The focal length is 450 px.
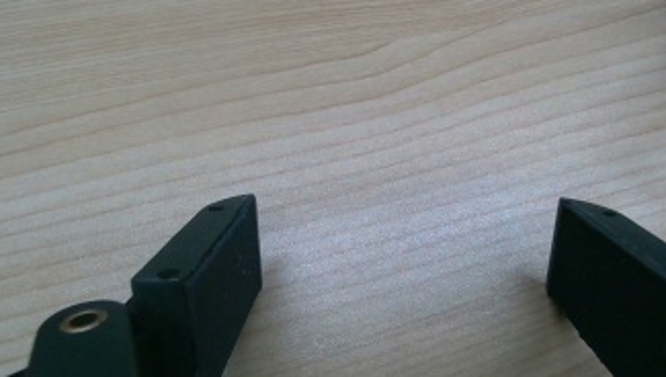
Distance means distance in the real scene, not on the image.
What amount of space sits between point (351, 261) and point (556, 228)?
4.8 cm

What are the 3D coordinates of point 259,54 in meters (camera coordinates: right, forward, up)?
(-0.024, 0.148, 0.044)

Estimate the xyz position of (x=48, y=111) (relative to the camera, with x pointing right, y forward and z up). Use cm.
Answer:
(-8.5, 13.9, 2.3)

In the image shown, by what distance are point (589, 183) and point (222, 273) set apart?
0.330 feet

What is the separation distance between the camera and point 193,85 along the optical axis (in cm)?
14.3

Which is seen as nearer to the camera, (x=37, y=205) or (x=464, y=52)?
(x=37, y=205)

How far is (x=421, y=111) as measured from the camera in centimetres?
13.4

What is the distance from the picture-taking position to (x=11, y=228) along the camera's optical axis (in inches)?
4.73

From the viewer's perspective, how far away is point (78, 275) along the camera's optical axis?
11.3cm

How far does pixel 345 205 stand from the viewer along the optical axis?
0.12 metres

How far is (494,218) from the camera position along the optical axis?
0.377 feet

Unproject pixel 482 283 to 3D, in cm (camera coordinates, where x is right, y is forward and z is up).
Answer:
(3.7, 10.7, -2.3)

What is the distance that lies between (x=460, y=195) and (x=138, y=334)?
0.277 ft

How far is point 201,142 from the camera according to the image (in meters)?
0.13

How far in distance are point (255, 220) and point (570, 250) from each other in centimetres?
6.2

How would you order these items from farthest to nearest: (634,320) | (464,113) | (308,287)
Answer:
(464,113)
(308,287)
(634,320)

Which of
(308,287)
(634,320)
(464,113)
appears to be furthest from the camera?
(464,113)

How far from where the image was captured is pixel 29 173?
129 mm

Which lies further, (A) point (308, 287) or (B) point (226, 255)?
(A) point (308, 287)

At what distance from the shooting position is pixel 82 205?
0.402ft

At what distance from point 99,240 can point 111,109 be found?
0.143ft

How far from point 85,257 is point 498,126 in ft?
0.39
